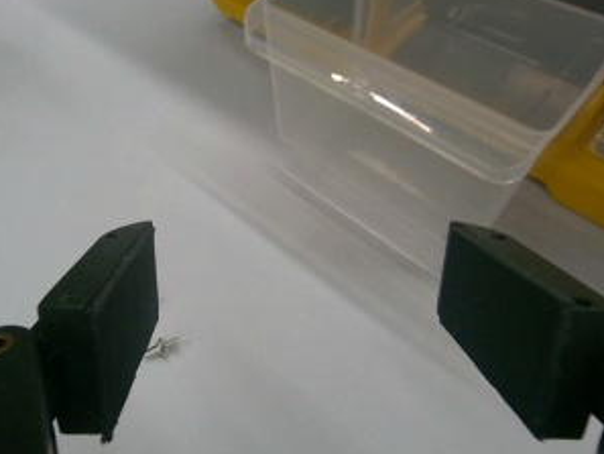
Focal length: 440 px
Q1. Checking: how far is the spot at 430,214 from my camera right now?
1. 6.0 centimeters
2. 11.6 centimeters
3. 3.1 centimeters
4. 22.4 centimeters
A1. 4. 22.4 centimeters

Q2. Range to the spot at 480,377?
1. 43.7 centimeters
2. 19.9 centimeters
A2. 2. 19.9 centimeters

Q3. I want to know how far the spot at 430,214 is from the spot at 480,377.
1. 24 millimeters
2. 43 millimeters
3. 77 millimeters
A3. 3. 77 millimeters

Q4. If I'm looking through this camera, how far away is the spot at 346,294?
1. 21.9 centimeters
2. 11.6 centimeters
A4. 1. 21.9 centimeters

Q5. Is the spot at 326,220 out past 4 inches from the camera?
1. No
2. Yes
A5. 2. Yes

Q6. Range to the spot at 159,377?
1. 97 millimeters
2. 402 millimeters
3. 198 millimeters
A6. 3. 198 millimeters

